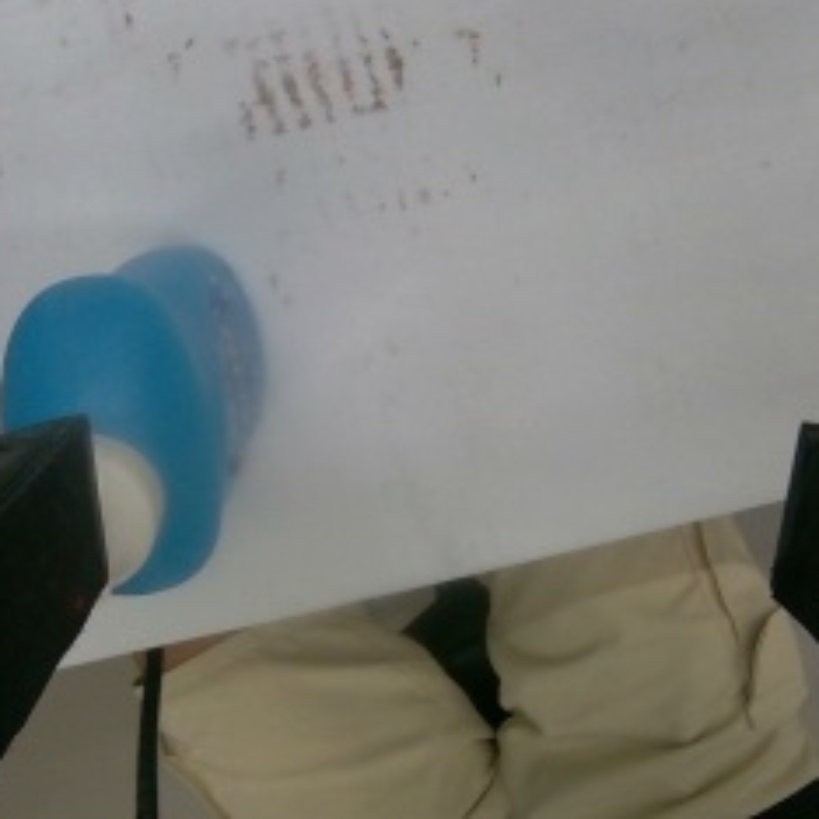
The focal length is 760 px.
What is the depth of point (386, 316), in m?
0.341
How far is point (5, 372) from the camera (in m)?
0.190
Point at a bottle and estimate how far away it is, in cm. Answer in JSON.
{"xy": [145, 390], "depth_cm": 18.1}
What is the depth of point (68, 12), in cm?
30.0
